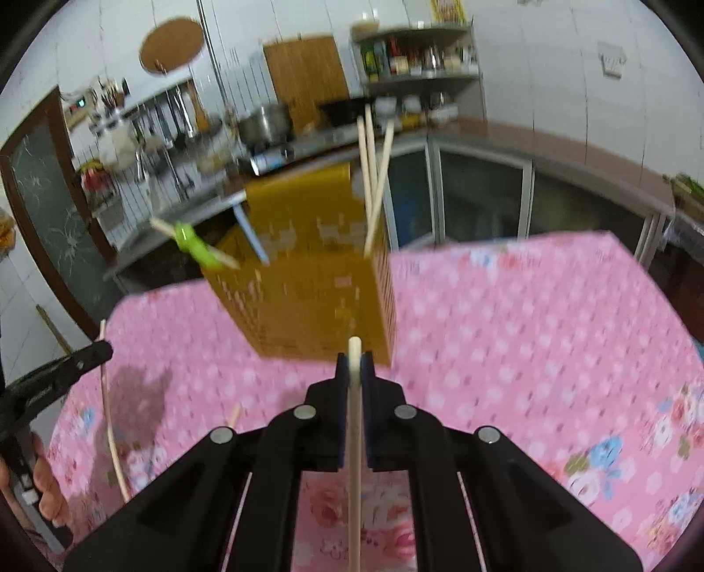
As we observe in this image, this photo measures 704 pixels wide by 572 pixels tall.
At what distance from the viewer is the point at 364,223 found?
0.789 ft

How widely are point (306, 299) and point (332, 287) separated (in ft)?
0.089

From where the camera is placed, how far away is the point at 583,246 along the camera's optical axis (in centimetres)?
31.0

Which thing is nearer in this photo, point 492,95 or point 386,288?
point 386,288

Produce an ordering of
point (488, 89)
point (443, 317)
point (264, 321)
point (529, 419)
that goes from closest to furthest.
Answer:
point (529, 419) → point (264, 321) → point (443, 317) → point (488, 89)

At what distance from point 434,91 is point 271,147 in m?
1.186

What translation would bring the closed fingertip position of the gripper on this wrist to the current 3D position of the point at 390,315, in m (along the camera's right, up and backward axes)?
(0.033, 0.013, -0.116)

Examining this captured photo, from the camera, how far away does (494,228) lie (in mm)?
1092

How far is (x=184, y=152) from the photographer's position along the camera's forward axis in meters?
1.065

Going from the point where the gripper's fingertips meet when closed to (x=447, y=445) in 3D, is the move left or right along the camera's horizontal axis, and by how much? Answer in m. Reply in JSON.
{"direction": "right", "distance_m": 0.025}

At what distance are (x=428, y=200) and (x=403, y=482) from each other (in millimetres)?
1359

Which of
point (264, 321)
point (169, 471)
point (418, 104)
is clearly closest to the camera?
point (169, 471)

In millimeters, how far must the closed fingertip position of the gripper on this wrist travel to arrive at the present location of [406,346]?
145

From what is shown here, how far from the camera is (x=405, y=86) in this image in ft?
4.433

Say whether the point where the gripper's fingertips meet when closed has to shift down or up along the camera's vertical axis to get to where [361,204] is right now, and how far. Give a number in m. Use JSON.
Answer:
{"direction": "up", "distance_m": 0.110}

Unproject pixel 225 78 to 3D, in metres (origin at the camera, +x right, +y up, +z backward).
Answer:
(-0.672, 1.105, -0.983)

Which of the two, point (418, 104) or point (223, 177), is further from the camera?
point (418, 104)

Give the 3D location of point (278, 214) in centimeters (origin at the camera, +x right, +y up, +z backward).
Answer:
(-7.2, 7.2, -24.9)

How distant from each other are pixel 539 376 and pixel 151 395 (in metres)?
0.447

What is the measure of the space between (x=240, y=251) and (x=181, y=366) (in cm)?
18.4

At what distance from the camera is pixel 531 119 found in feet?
3.353

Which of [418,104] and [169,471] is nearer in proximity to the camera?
[169,471]

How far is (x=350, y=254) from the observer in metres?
0.177

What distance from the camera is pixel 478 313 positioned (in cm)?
27.3

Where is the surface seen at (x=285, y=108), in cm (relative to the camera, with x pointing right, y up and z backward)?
(-28.9, 76.9, -94.6)

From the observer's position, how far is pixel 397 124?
3.597 ft

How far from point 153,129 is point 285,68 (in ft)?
2.560
